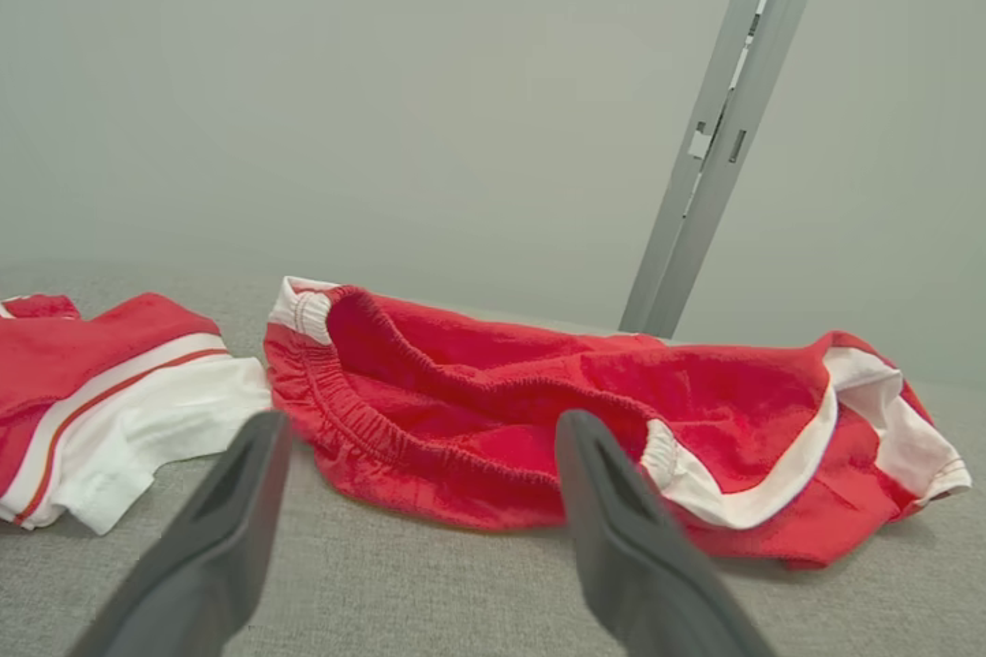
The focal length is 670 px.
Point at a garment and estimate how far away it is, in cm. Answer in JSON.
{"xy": [484, 392], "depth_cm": 31.5}
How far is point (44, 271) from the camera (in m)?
0.491
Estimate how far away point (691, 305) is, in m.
0.838
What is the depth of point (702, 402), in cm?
33.5
